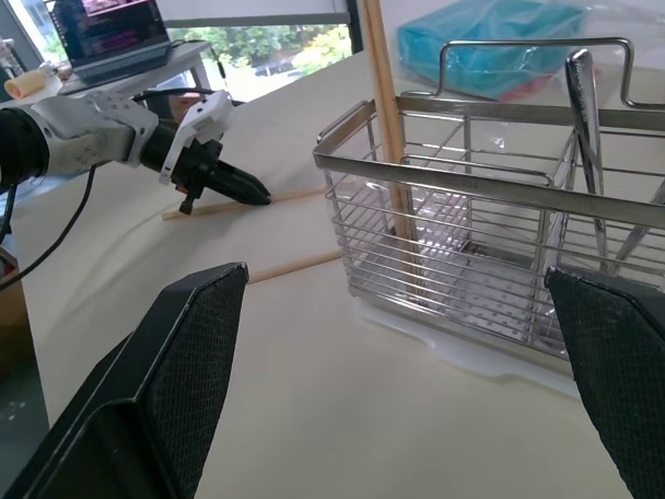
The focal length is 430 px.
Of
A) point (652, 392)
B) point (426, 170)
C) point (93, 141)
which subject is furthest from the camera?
point (93, 141)

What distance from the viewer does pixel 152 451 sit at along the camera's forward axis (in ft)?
0.194

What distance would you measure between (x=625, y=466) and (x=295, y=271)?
1.071ft

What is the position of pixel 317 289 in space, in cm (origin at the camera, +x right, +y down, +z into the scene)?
(-1.2, 3.4, 36.5)

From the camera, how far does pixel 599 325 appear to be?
80mm

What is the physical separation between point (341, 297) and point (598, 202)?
211 mm

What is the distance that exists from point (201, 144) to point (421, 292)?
27.5 cm

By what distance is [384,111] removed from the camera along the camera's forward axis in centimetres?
29.5

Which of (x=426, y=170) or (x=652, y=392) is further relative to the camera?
(x=426, y=170)

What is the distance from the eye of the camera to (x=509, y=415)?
0.823 feet

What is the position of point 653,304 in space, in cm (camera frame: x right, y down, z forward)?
(5.3, 0.9, 7.0)

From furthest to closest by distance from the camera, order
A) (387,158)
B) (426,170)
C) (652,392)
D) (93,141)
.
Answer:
(93,141), (387,158), (426,170), (652,392)

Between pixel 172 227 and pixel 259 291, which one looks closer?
pixel 259 291

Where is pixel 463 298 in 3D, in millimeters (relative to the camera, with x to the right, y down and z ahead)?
(91, 34, 297)

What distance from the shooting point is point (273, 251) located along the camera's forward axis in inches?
16.43

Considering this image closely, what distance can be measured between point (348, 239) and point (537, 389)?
158 millimetres

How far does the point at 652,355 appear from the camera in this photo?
0.216 feet

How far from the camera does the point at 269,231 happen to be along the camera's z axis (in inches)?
17.49

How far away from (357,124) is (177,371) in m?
0.252

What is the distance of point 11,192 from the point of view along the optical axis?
377mm

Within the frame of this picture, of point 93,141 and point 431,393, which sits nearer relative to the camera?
point 431,393

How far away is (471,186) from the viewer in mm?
205

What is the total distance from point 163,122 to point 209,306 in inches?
16.58
